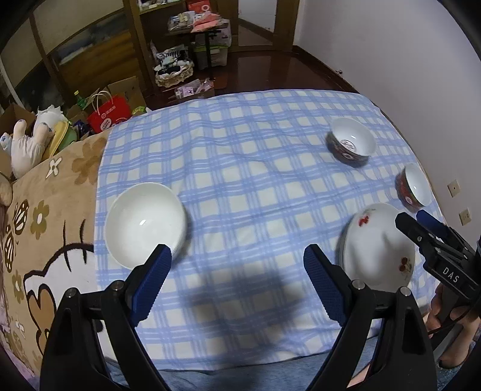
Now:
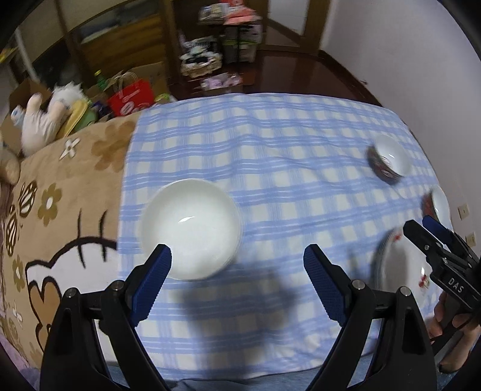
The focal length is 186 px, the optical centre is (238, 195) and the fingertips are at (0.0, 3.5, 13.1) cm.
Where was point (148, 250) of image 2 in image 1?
[113, 250]
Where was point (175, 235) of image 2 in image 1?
[135, 235]
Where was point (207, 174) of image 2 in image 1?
[164, 178]
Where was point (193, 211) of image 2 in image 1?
[149, 212]
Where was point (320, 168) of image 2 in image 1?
[271, 159]
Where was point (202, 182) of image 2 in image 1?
[153, 185]
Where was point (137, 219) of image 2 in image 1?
[104, 224]
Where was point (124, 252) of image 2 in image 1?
[99, 253]
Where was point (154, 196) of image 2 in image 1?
[114, 203]
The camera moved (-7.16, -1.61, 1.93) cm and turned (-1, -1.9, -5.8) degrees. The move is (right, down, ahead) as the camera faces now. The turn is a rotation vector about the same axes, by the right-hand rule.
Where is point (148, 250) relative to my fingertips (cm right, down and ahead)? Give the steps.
In image 1: (113, 250)
Lens distortion: too large to triangulate
Depth ≈ 21.0 cm
Right of the camera ≈ -11.5 cm
Down from the camera ≈ 7.0 cm
From the fingertips = (right, down, depth) − fingertips = (-11.5, 7.0, 21.0) − (0.0, 3.5, 13.1) = (-11.5, 3.5, 7.9) cm
Between the fingers? no
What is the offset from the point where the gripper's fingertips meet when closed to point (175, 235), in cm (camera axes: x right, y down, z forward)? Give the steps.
In image 1: (135, 235)
Lens distortion: too large to triangulate
Depth ≈ 26.7 cm
Right of the camera ≈ -9.5 cm
Down from the camera ≈ 5.9 cm
From the fingertips = (right, down, depth) − fingertips = (-9.5, 5.9, 26.7) − (0.0, 3.5, 13.1) = (-9.5, 2.4, 13.6) cm
Between the fingers? no
